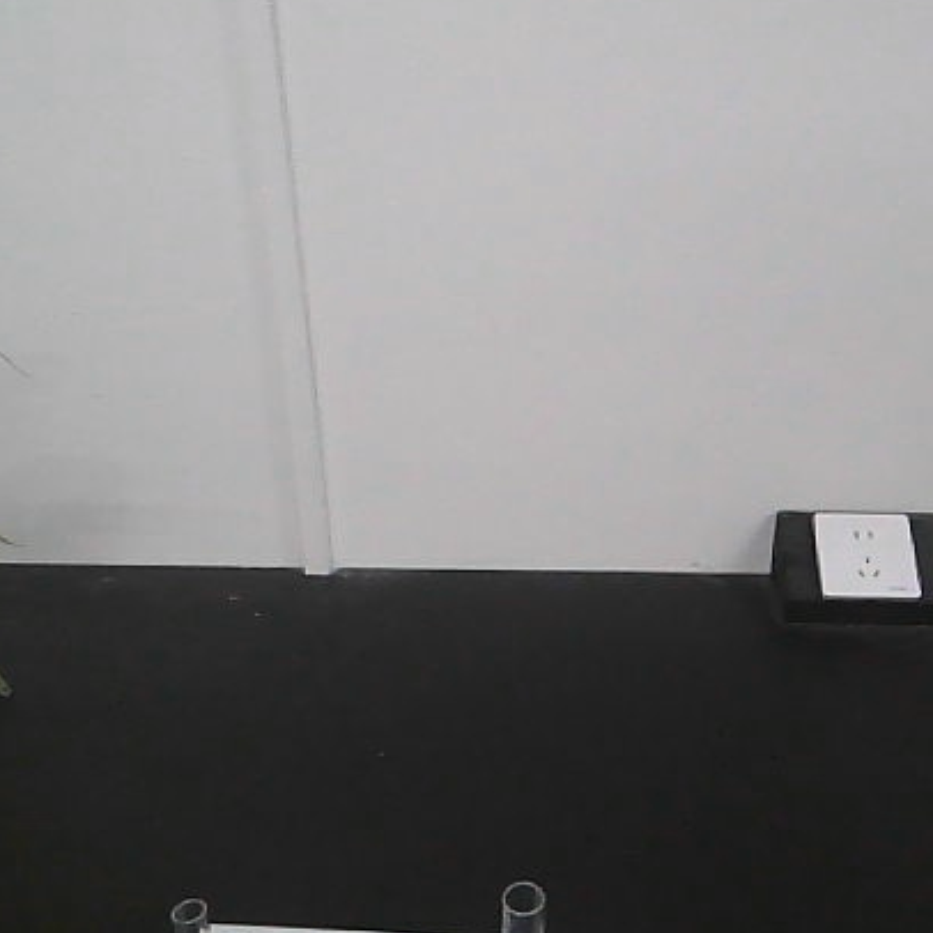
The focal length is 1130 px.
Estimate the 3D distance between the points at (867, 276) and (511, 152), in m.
0.318
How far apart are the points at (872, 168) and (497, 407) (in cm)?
37.8
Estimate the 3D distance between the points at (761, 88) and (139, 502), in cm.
67.6
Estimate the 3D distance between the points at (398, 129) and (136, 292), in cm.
28.0
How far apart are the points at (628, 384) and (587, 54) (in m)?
0.277
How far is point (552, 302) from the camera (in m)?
0.981
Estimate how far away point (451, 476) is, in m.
1.054
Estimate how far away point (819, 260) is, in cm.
95.7
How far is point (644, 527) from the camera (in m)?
1.069
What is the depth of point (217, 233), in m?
0.967
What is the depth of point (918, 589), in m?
0.992
